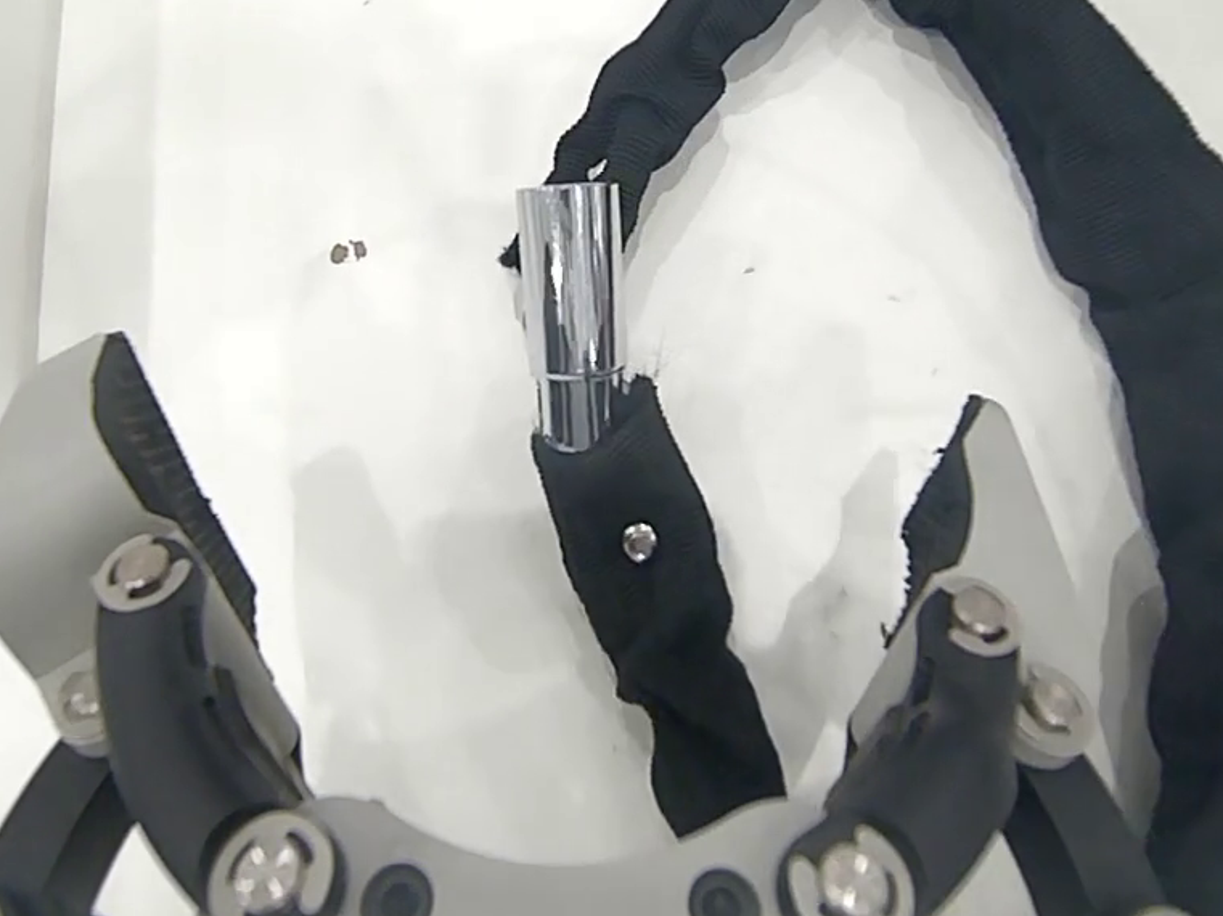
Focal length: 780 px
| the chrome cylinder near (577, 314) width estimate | 1.8 centimetres. |
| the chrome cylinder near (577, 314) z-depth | 13.8 centimetres. |
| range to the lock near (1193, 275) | 13.4 centimetres. |
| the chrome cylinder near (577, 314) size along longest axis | 4.8 centimetres. |
